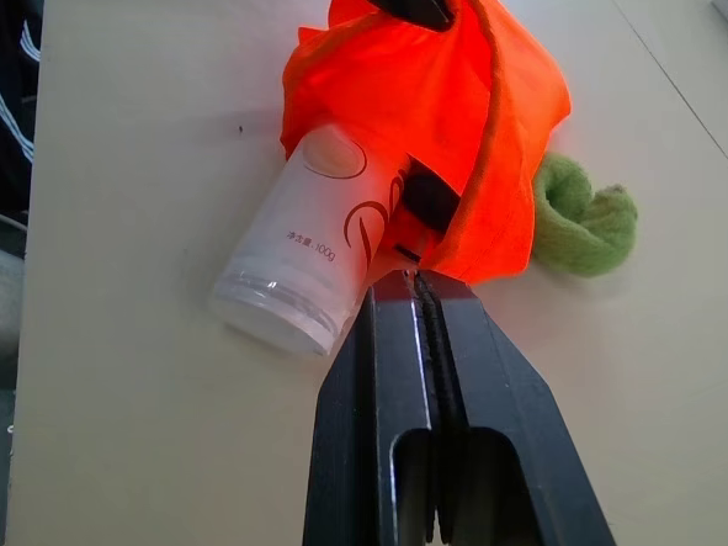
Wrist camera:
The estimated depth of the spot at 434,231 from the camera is 21.4 centimetres.
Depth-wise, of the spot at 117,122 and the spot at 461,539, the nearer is the spot at 461,539.
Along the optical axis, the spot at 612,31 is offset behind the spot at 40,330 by 23.7 centimetres.
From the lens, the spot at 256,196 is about 20.8 centimetres away.
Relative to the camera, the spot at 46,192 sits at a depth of 18.0 centimetres.
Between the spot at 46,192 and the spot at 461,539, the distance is 18.7 centimetres.
